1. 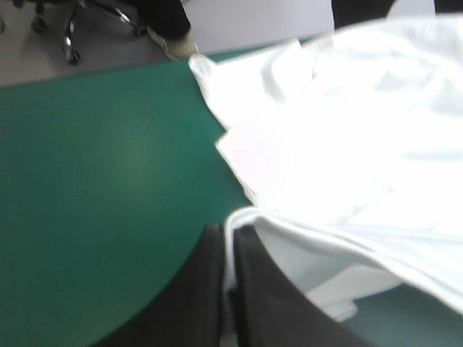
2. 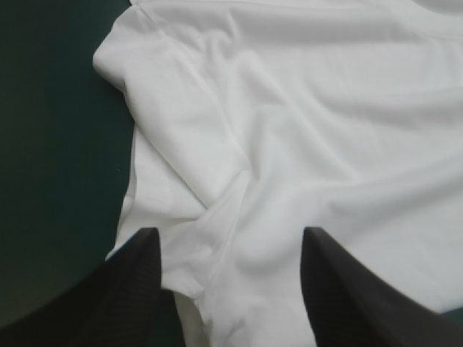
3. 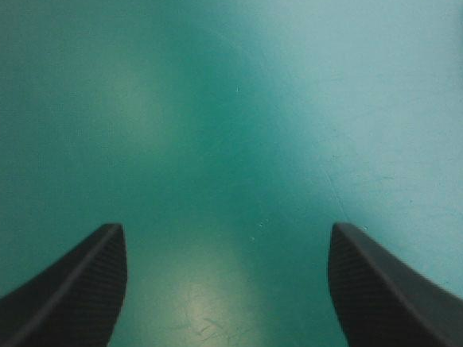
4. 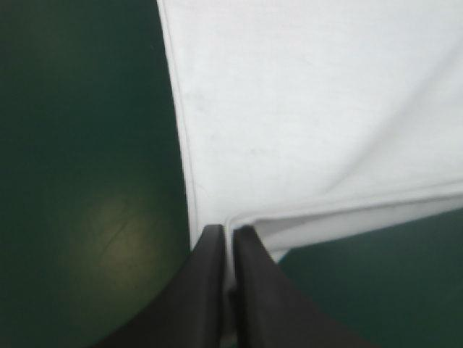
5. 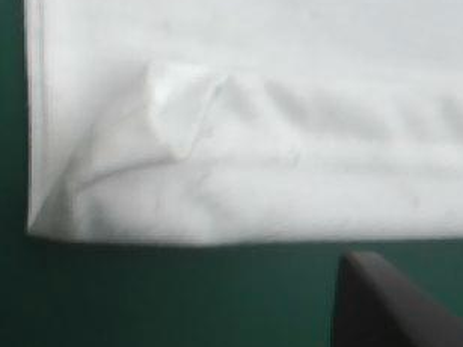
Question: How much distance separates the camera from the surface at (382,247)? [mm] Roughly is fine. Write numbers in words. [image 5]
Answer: one hundred eighty millimetres

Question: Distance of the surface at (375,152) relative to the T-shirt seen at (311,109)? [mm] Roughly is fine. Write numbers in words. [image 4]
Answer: forty-two millimetres

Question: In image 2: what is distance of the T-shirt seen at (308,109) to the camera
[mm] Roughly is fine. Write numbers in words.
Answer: two hundred sixty-three millimetres

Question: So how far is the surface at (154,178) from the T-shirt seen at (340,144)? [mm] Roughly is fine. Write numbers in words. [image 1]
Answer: one hundred seventy-eight millimetres

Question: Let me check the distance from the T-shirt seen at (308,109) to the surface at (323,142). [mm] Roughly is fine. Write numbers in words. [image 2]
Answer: twenty-six millimetres

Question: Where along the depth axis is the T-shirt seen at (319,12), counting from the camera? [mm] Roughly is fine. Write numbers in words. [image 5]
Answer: one hundred sixty-nine millimetres

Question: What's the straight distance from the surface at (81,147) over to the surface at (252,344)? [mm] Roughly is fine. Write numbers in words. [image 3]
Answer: two hundred sixty-one millimetres

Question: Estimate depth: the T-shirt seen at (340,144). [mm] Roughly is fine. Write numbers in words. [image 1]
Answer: three hundred twenty-one millimetres

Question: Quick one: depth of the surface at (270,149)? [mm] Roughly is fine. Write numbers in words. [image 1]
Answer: three hundred twenty-eight millimetres

